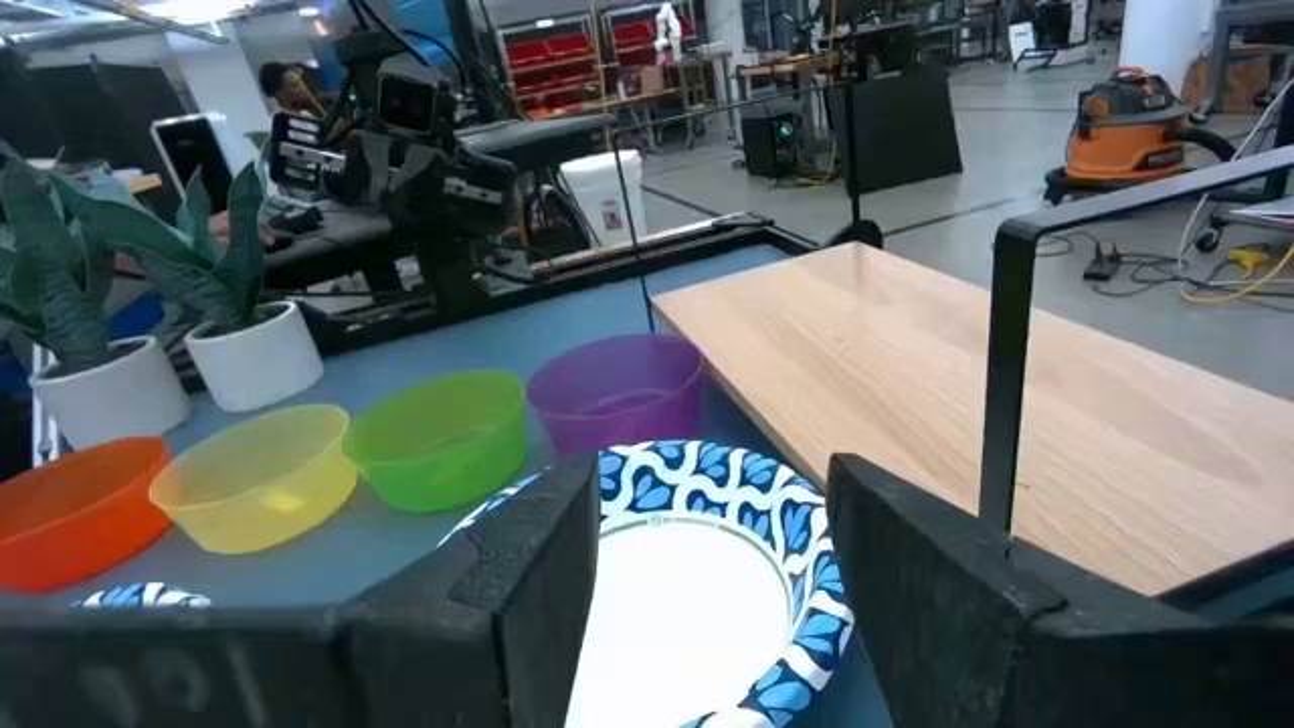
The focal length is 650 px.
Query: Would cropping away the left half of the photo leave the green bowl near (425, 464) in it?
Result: No.
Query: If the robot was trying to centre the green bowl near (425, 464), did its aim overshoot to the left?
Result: No.
